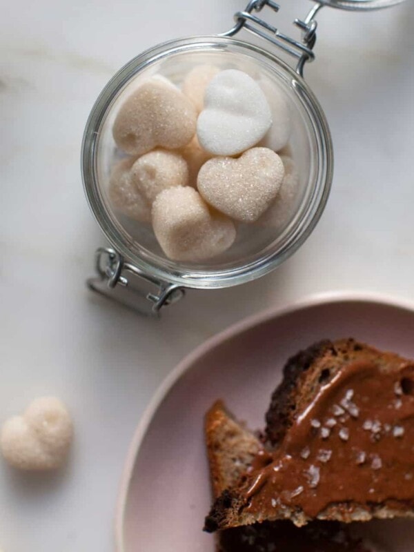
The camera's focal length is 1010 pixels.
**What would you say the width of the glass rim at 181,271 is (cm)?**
Around 6.7cm, I'd say.

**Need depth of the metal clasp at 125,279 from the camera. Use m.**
The camera is 0.287m from the metal clasp at 125,279.

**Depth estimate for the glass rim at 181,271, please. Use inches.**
Approximately 10.7in.

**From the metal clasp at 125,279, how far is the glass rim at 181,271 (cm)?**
Best guess: 2.2cm.

